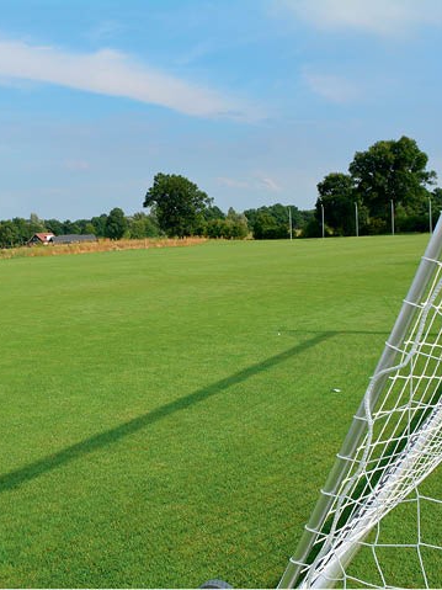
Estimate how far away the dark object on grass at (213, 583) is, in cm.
205.5
